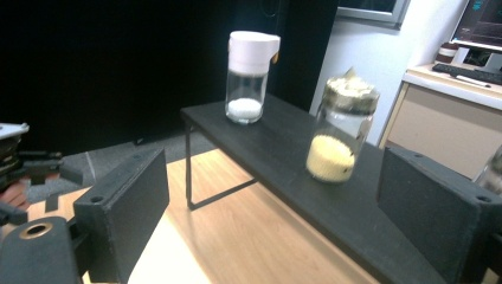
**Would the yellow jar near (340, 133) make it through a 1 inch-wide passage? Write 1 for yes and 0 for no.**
0

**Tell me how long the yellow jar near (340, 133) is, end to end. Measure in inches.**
4.8 inches

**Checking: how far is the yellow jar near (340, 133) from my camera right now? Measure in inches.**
10.5 inches

